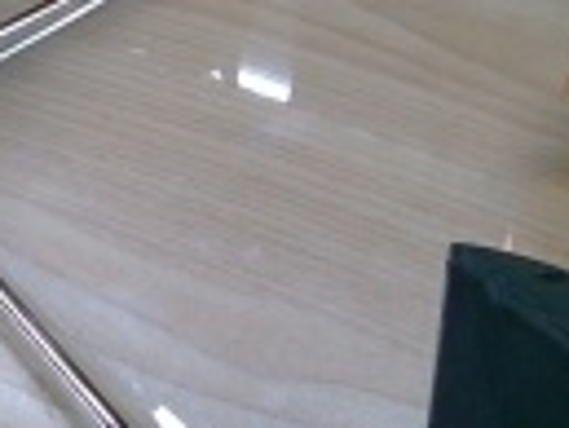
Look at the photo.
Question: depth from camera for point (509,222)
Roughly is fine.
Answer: 9 inches

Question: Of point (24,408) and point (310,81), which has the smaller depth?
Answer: point (24,408)

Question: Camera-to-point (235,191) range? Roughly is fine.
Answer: 9 inches

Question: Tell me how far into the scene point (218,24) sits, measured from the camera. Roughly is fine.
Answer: 10 inches

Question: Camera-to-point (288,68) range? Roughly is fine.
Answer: 10 inches

